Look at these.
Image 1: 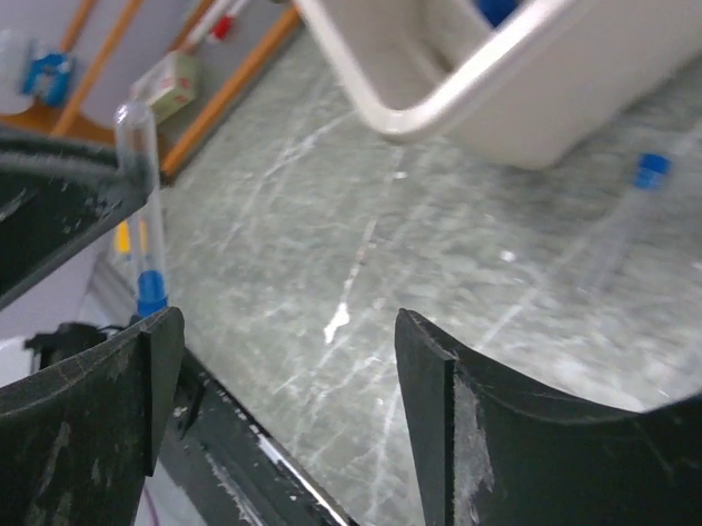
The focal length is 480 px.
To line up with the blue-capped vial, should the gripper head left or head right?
right

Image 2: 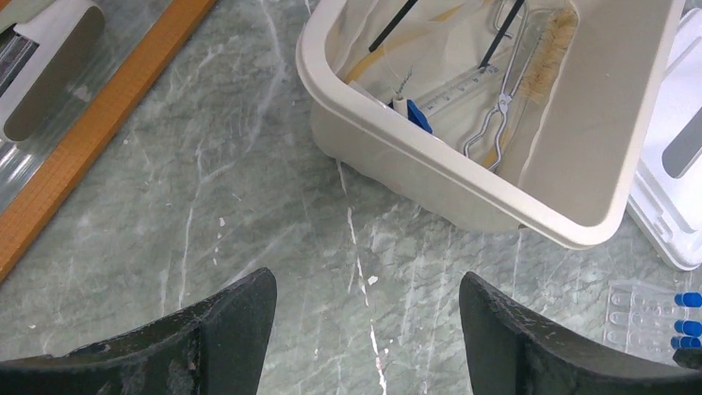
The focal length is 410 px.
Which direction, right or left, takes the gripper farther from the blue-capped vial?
left

